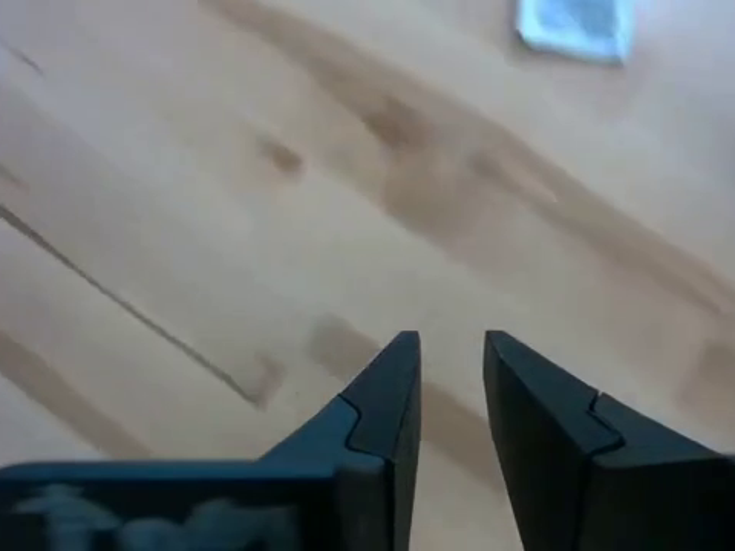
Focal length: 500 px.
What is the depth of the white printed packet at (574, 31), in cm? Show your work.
Physical size ~ 5.0 cm
Endpoints: (518, 31), (631, 31)
Apparent size = 631 - 518 = 113 px
Distance = focal length * physical size / apparent size = 500 * 5.0 / 113 = 22.1 cm
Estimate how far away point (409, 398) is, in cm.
7.7
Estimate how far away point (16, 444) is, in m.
0.177
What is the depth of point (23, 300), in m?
0.187
